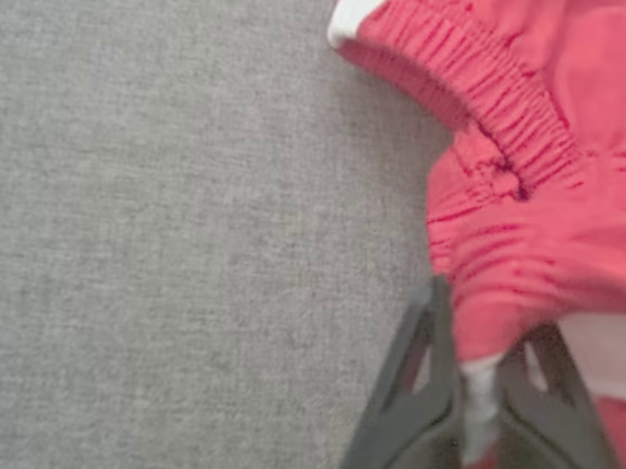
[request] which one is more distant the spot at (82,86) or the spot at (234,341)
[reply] spot at (82,86)
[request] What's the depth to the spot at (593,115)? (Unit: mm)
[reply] 178
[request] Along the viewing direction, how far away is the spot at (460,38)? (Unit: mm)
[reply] 176
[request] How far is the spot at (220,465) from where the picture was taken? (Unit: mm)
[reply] 159
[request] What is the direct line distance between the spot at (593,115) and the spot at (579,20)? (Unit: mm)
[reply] 38
